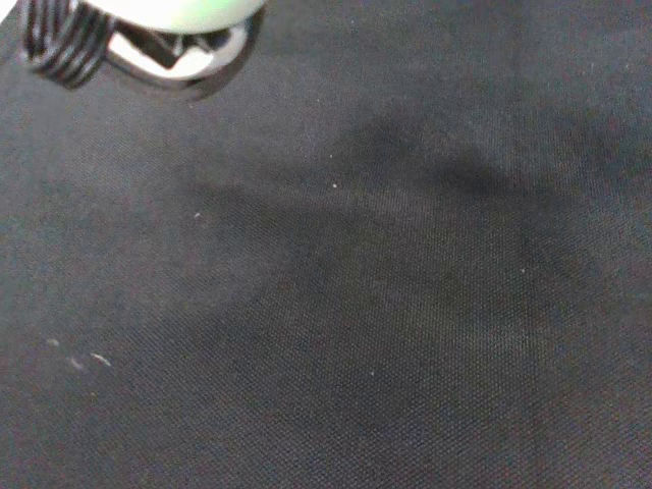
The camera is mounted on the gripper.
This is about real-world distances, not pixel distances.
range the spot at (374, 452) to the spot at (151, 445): 5.0 centimetres
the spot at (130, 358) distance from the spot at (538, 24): 15.9 centimetres
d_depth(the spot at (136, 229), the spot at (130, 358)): 2.5 centimetres
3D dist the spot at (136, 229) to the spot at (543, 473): 12.2 centimetres
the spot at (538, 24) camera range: 20.1 centimetres
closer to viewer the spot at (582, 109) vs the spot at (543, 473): the spot at (543, 473)
